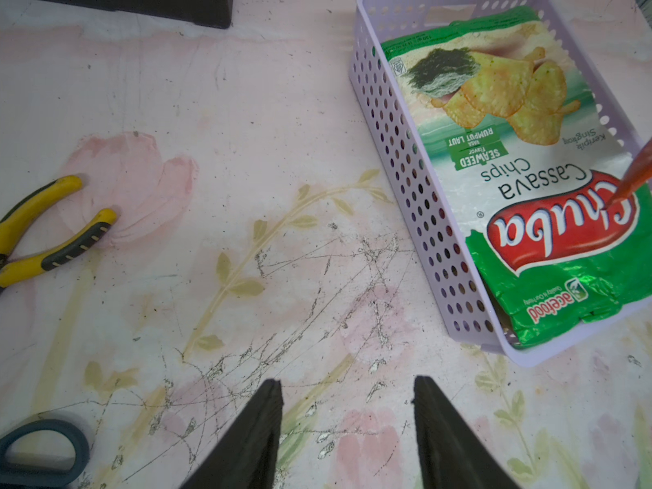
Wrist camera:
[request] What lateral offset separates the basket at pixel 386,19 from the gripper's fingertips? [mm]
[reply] Best guess: 42 mm to the right.
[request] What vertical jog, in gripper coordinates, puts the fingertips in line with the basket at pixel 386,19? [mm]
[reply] The up/down move of the end effector in its own frame that lines it up with the basket at pixel 386,19 is 152 mm up.
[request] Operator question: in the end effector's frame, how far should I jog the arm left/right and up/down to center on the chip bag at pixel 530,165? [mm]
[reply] Move the gripper 160 mm to the right and 32 mm up.
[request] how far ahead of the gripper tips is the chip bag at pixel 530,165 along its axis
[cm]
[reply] Looks like 17.9 cm.
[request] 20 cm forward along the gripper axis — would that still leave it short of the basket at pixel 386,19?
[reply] Yes.
